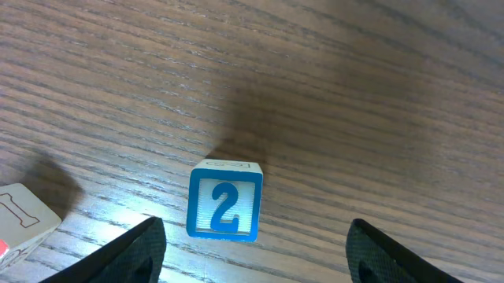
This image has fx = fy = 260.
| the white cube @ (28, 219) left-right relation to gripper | left |
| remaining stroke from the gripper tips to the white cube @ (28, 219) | 0.7in |
